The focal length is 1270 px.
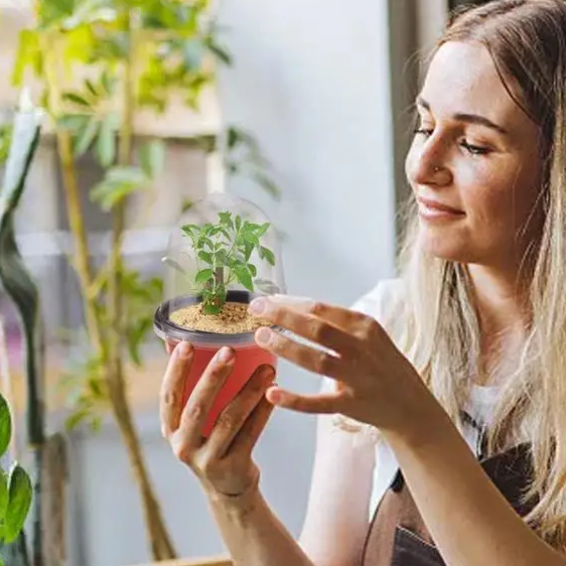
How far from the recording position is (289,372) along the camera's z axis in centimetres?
194

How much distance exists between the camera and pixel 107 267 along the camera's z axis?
6.43 ft

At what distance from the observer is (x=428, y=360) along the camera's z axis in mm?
1386

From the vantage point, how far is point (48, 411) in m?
2.09

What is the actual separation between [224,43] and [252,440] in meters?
1.06

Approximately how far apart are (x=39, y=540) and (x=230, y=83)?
2.80 feet

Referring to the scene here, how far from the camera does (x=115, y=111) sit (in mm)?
1906

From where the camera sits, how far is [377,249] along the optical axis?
186 cm

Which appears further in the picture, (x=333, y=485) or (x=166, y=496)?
(x=166, y=496)

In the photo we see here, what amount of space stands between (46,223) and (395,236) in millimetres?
608

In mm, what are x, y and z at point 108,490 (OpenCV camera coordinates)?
(-304, 362, 2221)

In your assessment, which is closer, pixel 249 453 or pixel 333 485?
pixel 249 453

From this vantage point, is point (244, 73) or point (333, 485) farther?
point (244, 73)

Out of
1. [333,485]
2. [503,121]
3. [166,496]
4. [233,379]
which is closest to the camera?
[233,379]

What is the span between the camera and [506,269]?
1.32 metres

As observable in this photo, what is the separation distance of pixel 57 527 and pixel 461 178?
691 mm

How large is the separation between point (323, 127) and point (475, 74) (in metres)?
0.69

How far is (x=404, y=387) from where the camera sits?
97cm

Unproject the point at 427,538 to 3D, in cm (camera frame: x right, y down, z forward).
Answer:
(15, 26, 130)

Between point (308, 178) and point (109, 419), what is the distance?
607 millimetres

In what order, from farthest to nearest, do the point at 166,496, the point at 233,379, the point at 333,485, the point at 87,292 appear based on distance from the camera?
the point at 166,496 → the point at 87,292 → the point at 333,485 → the point at 233,379

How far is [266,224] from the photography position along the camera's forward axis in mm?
1038

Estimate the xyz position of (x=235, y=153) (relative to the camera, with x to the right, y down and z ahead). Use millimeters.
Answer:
(-77, -208, 2046)
